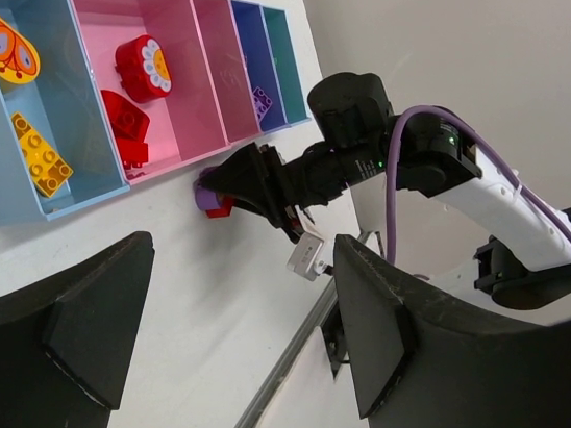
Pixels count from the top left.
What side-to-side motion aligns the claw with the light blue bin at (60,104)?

Left 15.7 centimetres.

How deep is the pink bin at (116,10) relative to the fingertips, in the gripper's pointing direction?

32.1 centimetres.

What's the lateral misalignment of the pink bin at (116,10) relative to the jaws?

Left 13.8 centimetres.

